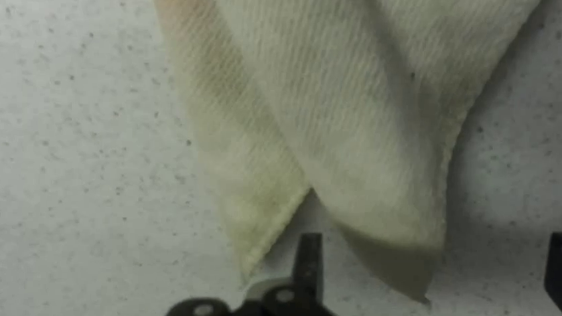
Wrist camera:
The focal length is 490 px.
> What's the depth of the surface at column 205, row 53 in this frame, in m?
0.170
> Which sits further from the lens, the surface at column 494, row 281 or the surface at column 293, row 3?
surface at column 494, row 281
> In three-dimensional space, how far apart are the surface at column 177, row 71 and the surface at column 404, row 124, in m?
0.080
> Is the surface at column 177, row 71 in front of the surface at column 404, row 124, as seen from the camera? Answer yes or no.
no
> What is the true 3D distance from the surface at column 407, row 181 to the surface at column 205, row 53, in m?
0.079
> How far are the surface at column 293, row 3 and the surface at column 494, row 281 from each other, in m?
0.141
